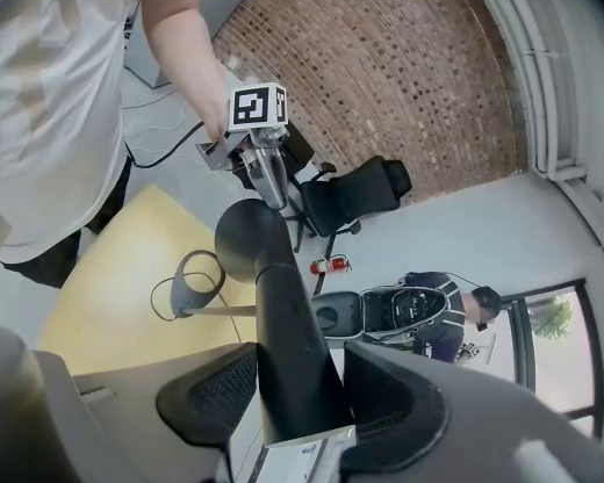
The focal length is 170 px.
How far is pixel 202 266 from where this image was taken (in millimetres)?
488

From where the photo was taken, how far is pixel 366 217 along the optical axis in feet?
7.457

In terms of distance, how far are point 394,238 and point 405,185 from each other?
0.581 meters

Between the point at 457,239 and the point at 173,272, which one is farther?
the point at 457,239

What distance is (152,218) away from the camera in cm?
41.7

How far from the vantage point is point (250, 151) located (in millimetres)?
244

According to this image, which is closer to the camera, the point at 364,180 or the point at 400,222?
the point at 364,180

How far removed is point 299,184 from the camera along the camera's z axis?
83.67 inches

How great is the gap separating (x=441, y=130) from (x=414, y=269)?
1.303 meters

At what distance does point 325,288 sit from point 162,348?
5.627ft

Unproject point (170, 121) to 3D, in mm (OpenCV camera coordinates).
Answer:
(-1144, -1087, 1177)

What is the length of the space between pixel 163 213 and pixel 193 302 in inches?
11.09

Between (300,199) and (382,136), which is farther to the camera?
(300,199)

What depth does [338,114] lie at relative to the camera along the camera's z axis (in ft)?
4.805

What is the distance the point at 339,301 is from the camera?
1102mm

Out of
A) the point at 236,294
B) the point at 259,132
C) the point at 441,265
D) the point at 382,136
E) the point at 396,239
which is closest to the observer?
the point at 259,132

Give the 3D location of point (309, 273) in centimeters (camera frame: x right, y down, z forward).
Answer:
(8.8, 36.8, 199.4)

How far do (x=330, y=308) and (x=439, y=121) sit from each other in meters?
1.845

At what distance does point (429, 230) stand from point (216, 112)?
189.0 centimetres

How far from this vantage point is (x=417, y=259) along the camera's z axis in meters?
1.419

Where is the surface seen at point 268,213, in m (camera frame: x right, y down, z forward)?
(-0.051, -0.045, 0.269)

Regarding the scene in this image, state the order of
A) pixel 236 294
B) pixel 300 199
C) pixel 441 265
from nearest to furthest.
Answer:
pixel 236 294 < pixel 441 265 < pixel 300 199

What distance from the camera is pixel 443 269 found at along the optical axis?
3.920 ft
